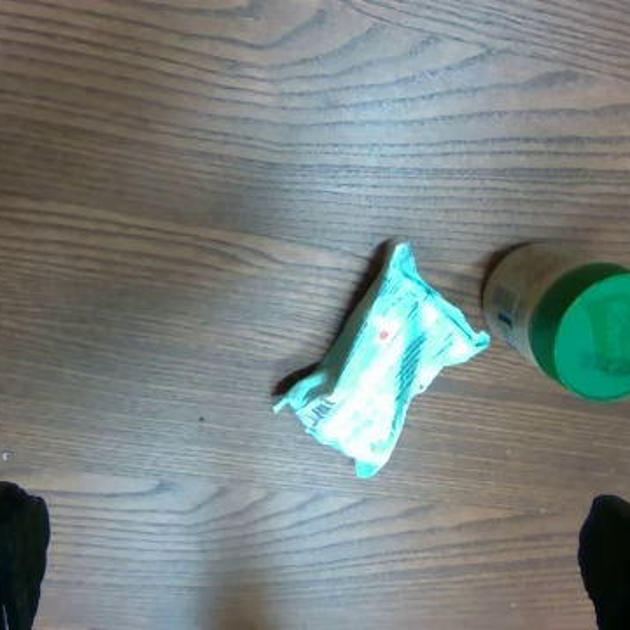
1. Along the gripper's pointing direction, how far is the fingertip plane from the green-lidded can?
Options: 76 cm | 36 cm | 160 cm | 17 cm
17 cm
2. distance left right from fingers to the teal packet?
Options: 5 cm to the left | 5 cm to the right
5 cm to the right
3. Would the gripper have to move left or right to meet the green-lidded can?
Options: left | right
right
